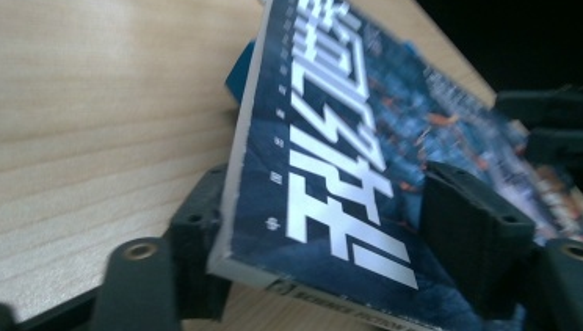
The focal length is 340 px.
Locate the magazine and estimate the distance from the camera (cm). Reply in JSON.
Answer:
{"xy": [334, 168], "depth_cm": 9.5}

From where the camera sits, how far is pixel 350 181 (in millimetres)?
96

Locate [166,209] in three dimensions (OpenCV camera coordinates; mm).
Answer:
(-48, 17, 131)

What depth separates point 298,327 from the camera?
0.438ft

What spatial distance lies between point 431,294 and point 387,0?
1.525ft

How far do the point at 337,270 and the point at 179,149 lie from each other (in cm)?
10.0

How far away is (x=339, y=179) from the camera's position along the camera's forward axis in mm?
93

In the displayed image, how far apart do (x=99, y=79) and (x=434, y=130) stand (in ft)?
0.53

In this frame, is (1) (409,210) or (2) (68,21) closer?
(1) (409,210)

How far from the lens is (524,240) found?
6.9 cm

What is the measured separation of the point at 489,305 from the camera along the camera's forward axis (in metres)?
0.07

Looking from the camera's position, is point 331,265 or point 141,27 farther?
point 141,27

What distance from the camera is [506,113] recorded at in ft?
0.93

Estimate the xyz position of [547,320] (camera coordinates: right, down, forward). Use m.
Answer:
(0.047, 0.029, 0.061)

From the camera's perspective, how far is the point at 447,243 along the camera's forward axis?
3.42 inches

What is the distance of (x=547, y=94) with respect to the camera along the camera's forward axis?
0.27 metres

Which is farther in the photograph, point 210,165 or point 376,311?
point 210,165

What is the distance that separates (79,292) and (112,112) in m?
0.07
